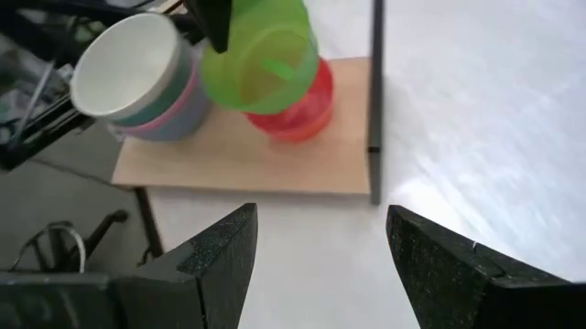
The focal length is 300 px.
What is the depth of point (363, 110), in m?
0.386
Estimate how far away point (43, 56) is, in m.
0.477
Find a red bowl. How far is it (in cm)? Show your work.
Pixel: (291, 126)
Opposite edges: (268, 134), (332, 85)
Size in the image = √((332 − 268)² + (134 − 85)²) = 81 px
Physical size ≈ 9.7 cm
Depth = focal length × physical size / size in the image = 300 × 9.7 / 81 = 35.9 cm
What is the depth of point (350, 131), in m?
0.381
